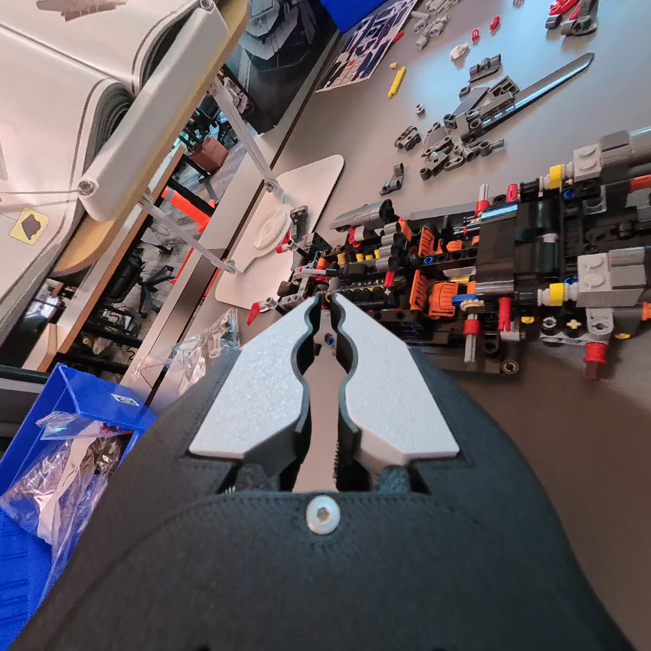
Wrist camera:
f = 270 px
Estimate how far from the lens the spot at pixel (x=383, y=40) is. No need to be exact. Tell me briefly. Its depth is about 40 centimetres.
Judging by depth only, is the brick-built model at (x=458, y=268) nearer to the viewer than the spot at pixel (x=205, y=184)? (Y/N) Y.
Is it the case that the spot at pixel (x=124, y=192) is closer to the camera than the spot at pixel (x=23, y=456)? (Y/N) Y.
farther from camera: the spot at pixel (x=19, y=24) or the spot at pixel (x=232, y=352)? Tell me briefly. It would be the spot at pixel (x=19, y=24).
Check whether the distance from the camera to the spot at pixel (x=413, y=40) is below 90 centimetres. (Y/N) Y.
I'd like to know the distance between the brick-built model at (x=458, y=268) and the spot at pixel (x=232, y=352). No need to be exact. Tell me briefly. Estimated: 13 centimetres.
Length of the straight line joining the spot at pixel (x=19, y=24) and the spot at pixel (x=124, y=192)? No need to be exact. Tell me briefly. They're about 15 centimetres apart.
